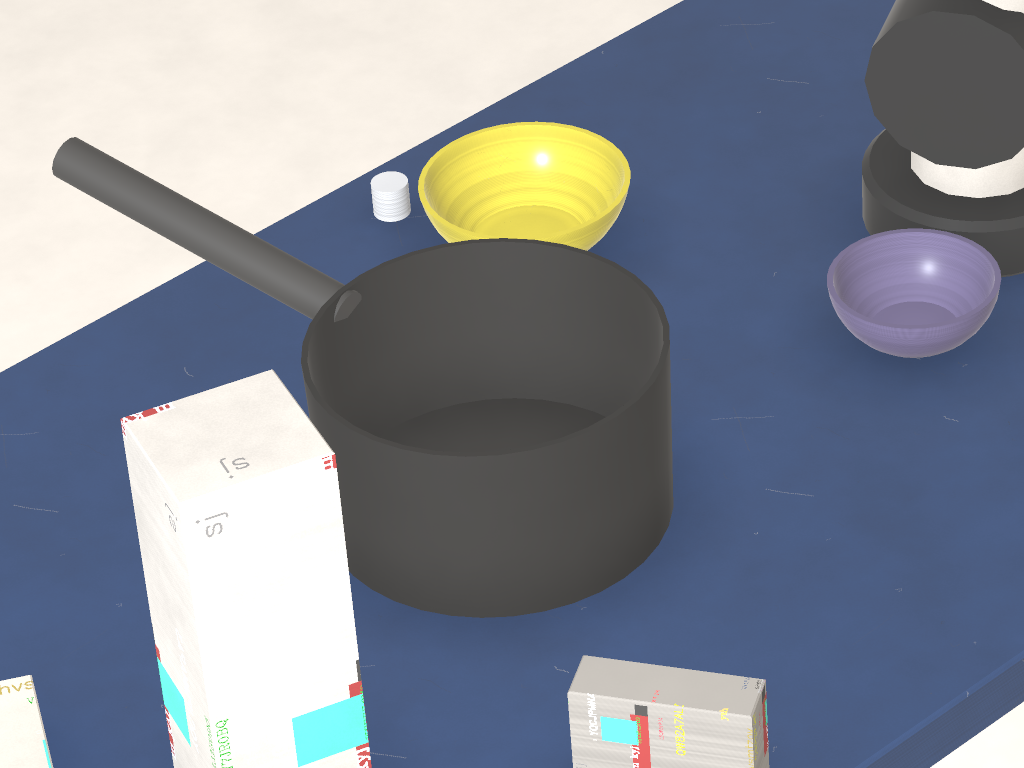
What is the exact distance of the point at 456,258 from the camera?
1986 mm

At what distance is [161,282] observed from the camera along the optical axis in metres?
3.231

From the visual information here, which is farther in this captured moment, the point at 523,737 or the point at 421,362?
the point at 421,362

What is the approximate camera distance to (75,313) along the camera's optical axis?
3205 mm

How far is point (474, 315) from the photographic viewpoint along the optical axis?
2006 mm

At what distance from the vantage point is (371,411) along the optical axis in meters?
2.005

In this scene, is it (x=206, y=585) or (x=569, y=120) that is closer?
(x=206, y=585)

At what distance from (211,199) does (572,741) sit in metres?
1.590

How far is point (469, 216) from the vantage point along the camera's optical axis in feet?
7.072

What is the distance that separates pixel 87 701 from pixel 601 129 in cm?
50.7

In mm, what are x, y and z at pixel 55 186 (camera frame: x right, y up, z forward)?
(-366, 158, 3349)

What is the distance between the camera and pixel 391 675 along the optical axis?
188.0cm

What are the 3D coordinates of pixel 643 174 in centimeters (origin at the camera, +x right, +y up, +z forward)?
(6.9, 11.0, 219.1)

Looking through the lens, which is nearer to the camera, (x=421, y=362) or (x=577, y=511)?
(x=577, y=511)

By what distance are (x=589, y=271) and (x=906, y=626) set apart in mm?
234

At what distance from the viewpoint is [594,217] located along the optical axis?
209.3cm

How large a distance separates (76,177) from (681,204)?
1.096ft
